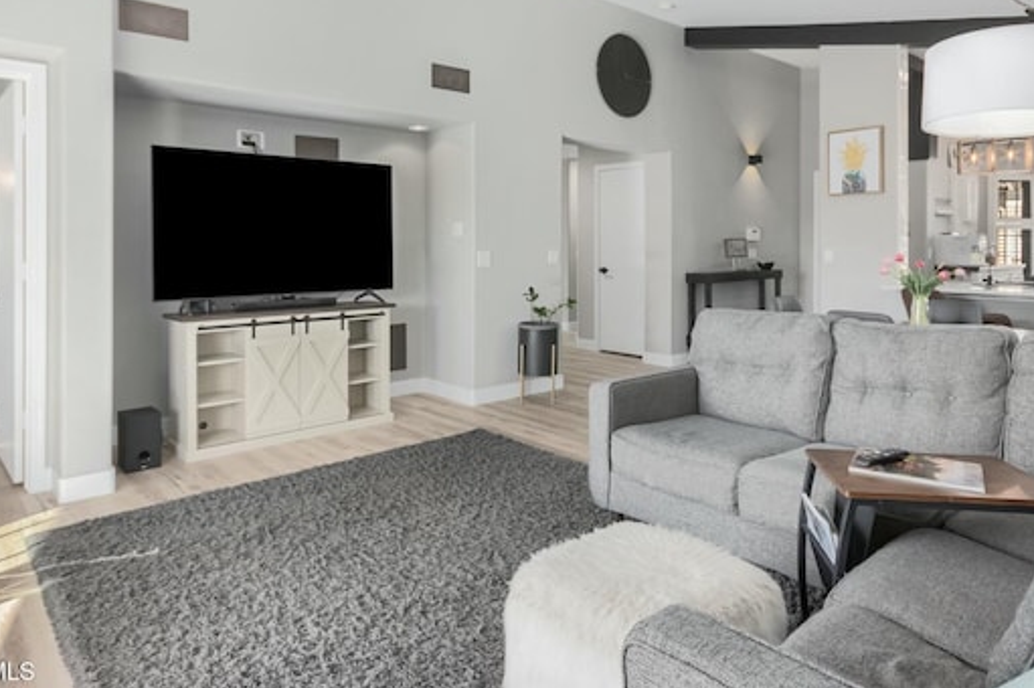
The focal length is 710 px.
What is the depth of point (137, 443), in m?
3.81
